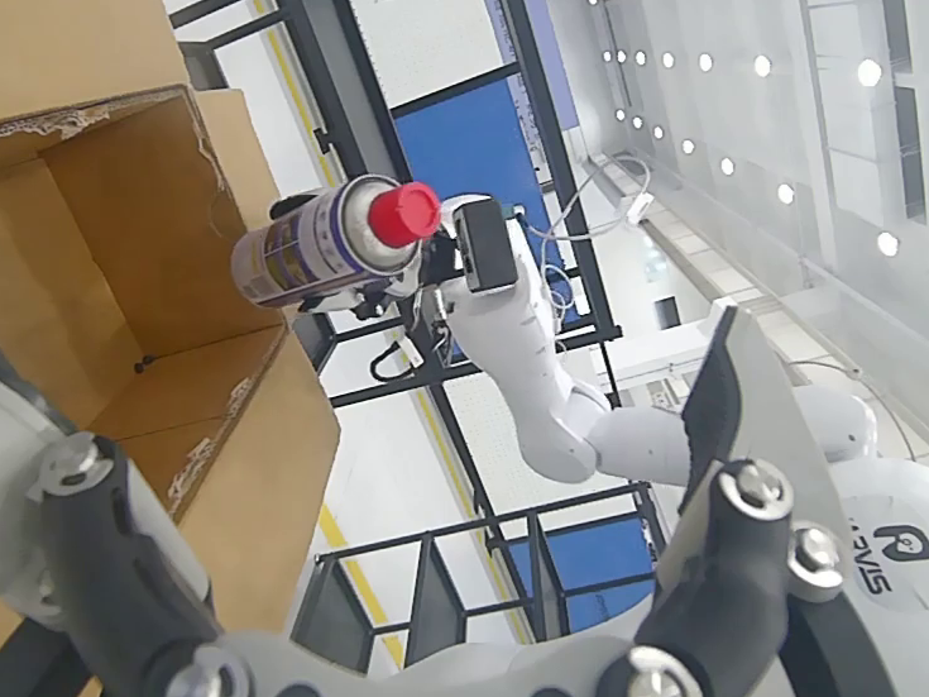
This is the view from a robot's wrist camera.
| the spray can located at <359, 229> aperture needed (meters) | 0.061 |
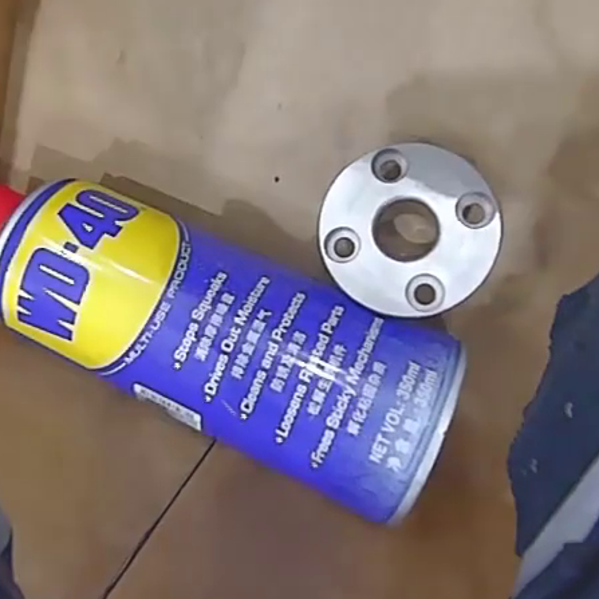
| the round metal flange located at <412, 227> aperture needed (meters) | 0.055 |
